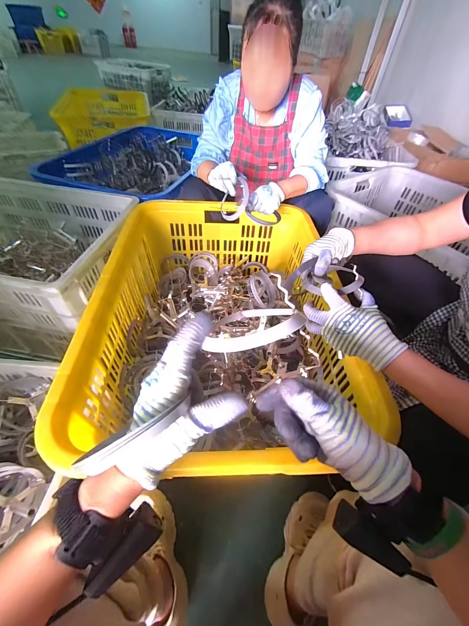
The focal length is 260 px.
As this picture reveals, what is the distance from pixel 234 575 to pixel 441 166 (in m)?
2.088

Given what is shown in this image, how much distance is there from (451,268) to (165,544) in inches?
42.80

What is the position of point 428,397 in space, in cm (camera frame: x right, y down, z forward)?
(28.3, 12.3, 38.1)

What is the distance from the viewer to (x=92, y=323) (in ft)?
1.783

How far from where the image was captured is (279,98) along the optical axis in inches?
32.30

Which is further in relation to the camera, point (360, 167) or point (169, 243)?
point (360, 167)

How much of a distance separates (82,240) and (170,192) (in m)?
0.413

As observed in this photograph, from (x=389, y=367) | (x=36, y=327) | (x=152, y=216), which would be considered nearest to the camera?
(x=389, y=367)

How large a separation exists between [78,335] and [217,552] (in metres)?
0.605

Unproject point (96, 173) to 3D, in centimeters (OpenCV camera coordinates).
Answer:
(-68.1, -69.1, 129.2)

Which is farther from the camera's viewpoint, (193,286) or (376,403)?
(193,286)

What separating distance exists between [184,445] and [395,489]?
0.199m

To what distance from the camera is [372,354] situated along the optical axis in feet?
1.364

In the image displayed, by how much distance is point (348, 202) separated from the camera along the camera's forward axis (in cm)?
105.6

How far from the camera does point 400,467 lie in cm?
24.1

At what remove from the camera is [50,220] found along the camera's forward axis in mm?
1025

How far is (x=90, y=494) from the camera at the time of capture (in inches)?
8.59

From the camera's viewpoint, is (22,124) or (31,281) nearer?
(31,281)

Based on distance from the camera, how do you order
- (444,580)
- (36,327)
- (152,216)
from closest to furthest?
(444,580)
(36,327)
(152,216)

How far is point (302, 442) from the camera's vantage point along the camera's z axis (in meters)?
0.272

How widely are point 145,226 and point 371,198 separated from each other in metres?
1.183

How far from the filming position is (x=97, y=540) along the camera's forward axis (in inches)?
8.39

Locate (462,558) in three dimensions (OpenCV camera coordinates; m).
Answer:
(0.212, 0.228, 0.242)
